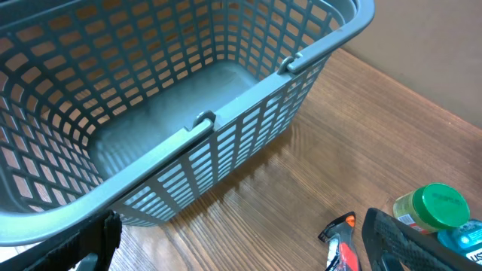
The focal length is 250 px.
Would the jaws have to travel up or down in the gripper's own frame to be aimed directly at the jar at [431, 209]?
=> In the end effector's frame, the vertical direction toward the jar at [431, 209] is down.
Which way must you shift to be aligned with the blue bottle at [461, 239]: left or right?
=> Looks like right.
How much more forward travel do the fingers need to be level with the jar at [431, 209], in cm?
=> About 20.2 centimeters, forward only.
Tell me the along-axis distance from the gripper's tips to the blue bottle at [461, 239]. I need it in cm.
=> Roughly 18.3 centimeters ahead of the tips.
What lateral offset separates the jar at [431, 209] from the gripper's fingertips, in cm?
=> Should be 28.1 centimeters right.
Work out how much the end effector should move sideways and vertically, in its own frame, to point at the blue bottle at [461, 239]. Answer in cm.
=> Move the gripper 32.4 centimeters right and 22.1 centimeters down.
